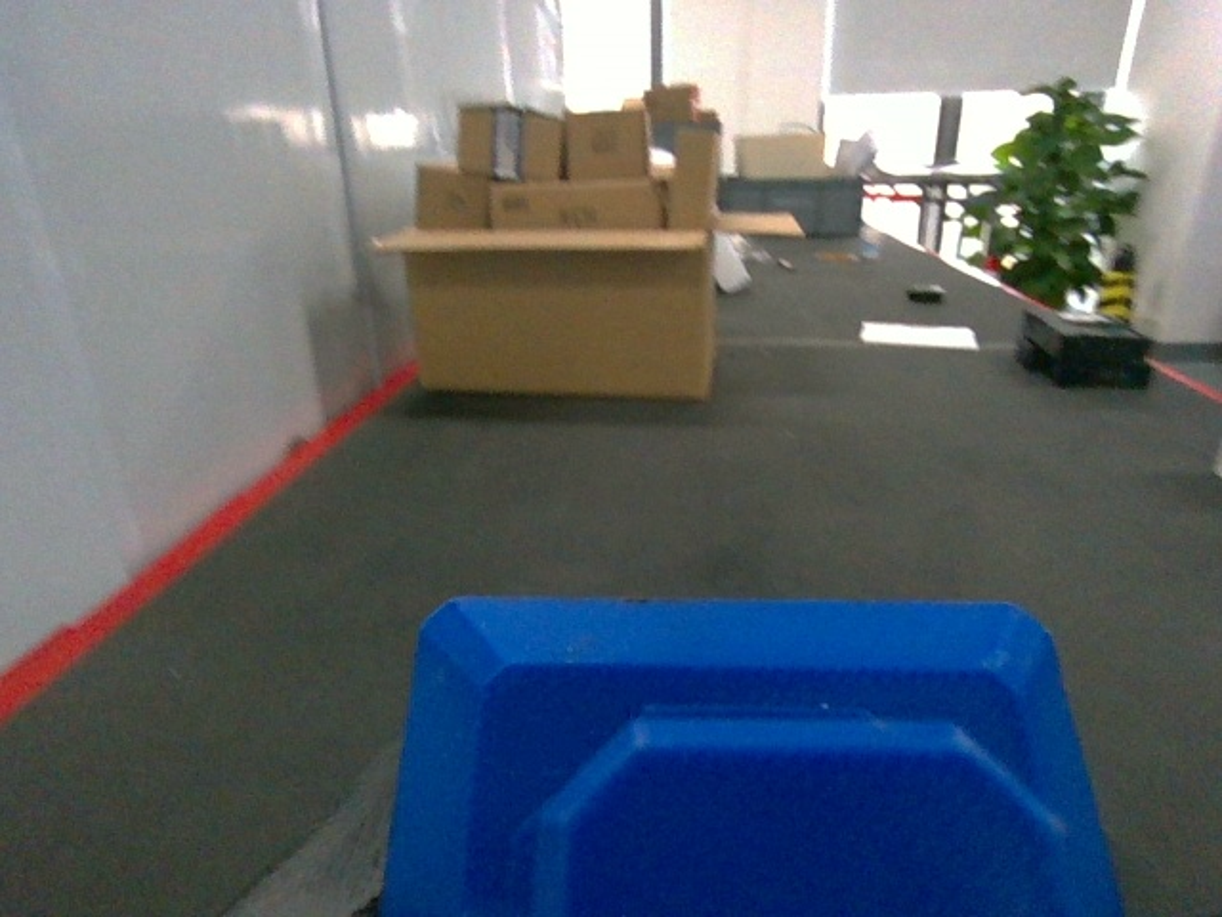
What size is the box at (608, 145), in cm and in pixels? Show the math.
Real span ≈ 12.1 cm
Edge pixels: (566, 145), (648, 145)
Apparent span = 648 - 566 = 82 px
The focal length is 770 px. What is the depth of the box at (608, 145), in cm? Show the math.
Distance from the camera = focal length * real span / apparent span = 770 * 12.1 / 82 = 113.6 cm
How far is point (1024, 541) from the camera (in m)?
0.768
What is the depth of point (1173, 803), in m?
0.468
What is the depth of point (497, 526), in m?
0.821
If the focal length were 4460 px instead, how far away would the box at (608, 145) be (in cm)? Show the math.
Distance from the camera = focal length * real span / apparent span = 4460 * 12.1 / 82 = 658.1 cm
